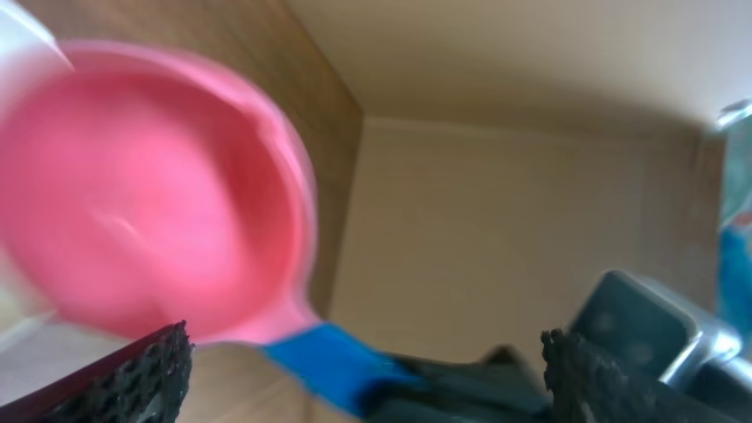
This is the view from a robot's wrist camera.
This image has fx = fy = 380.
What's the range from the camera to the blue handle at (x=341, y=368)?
104 mm

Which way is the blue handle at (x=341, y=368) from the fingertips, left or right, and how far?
9 mm left

